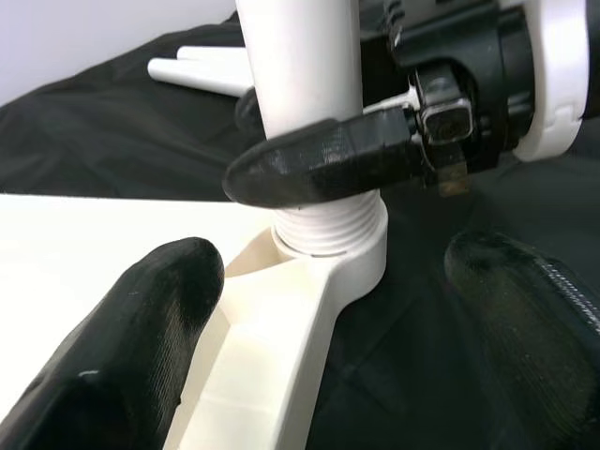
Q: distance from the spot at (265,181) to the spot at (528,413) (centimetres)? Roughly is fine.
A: about 9 cm
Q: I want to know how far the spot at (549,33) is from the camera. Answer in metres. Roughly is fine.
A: about 0.10 m
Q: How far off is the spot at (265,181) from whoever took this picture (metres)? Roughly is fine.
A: about 0.13 m
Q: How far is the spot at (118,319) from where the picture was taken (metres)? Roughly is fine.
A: about 0.06 m
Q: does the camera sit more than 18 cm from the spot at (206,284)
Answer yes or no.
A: no
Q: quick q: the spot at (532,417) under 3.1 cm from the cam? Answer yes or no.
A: no
